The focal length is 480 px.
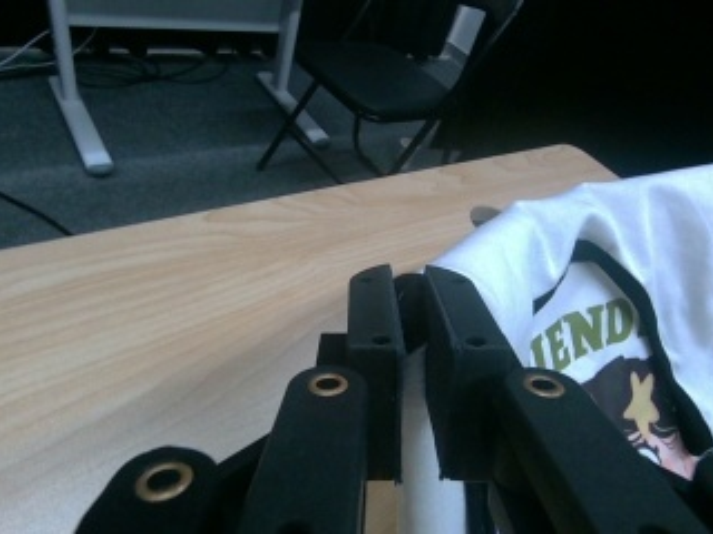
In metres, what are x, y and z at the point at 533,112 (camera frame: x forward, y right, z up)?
(1.163, 0.429, 0.375)

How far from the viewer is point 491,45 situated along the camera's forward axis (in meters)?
1.220

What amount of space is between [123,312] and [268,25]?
1774 millimetres

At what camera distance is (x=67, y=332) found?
246 mm

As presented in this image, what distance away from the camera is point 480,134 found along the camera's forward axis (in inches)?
53.06

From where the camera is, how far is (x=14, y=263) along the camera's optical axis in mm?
266

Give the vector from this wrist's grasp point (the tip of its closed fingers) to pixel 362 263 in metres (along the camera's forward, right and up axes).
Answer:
(0.231, -0.007, 0.009)

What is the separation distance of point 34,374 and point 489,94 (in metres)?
1.290

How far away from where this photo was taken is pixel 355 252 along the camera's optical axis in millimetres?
350

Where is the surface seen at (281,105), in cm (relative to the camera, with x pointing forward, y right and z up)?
(186.8, -28.9, 62.7)

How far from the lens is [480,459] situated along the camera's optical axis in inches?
3.11

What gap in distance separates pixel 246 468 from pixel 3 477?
19.1 cm

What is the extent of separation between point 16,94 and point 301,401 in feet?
6.176

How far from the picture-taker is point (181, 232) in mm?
318

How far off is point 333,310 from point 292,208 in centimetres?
10.0

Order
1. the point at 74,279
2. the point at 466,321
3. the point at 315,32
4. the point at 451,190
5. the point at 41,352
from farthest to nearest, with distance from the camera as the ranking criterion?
the point at 315,32 → the point at 451,190 → the point at 74,279 → the point at 41,352 → the point at 466,321

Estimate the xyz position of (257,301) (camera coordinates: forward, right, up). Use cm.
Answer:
(29.4, -6.0, -2.1)

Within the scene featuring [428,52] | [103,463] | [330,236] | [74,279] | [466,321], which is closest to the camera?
[466,321]

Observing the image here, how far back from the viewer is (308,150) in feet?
5.662

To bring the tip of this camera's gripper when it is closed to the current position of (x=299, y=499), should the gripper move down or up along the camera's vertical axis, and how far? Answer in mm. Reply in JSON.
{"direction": "down", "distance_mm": 18}

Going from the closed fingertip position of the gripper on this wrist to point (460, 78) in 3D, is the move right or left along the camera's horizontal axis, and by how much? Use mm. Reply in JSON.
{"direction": "right", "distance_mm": 267}

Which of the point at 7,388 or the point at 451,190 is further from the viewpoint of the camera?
the point at 451,190

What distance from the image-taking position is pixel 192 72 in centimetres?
191.1

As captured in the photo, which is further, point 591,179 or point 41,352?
point 591,179

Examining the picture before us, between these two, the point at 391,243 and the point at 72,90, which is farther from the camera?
the point at 72,90

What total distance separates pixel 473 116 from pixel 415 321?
1372mm

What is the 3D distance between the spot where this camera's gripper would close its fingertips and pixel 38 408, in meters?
0.195
